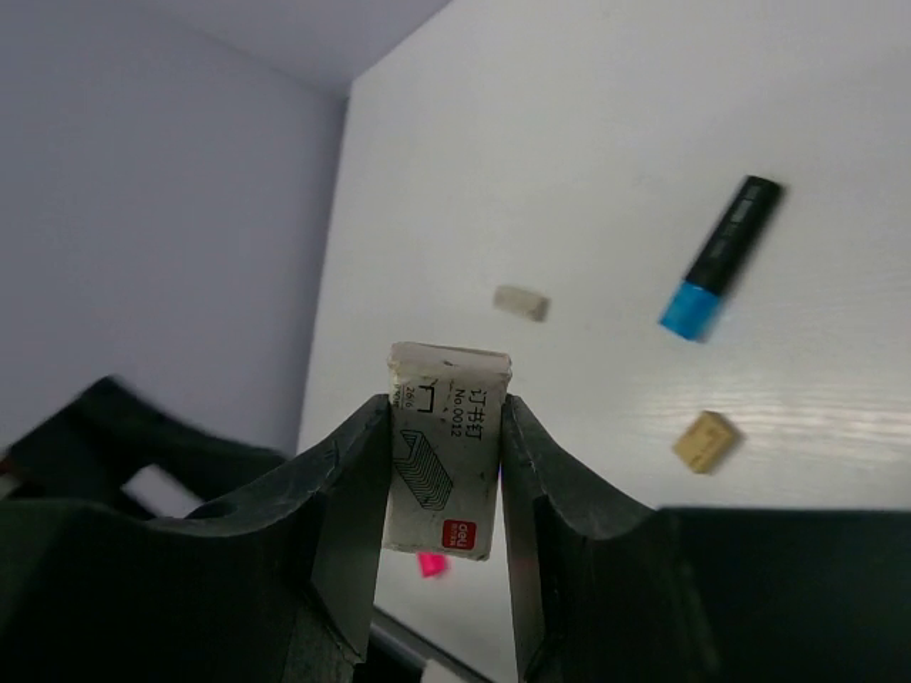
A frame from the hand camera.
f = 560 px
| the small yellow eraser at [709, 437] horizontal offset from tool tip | 5.8 in right. |
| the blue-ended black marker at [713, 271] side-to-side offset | 6.1 in right. |
